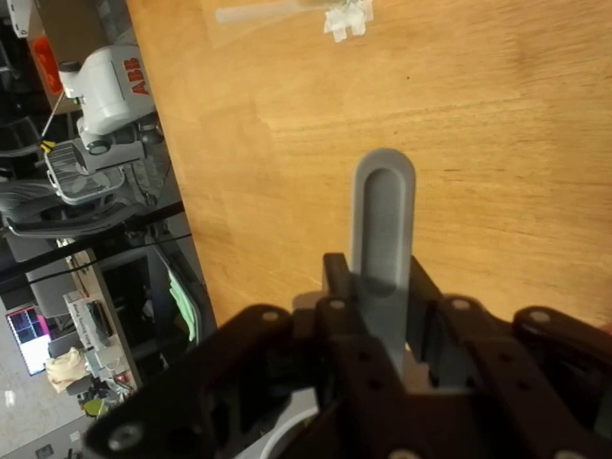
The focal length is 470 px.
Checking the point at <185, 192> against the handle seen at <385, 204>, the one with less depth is the handle seen at <385, 204>.
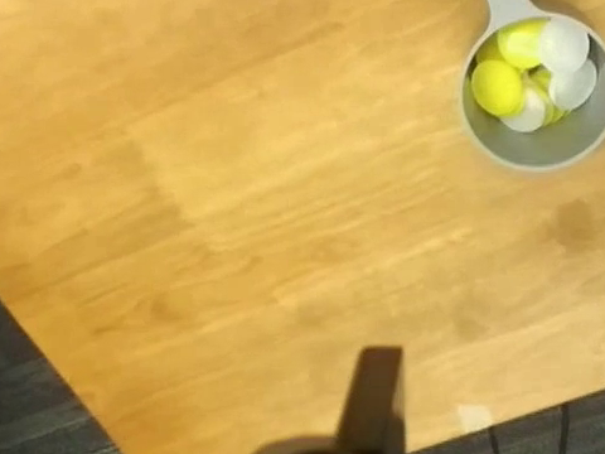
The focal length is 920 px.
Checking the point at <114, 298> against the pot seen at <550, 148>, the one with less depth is the pot seen at <550, 148>.
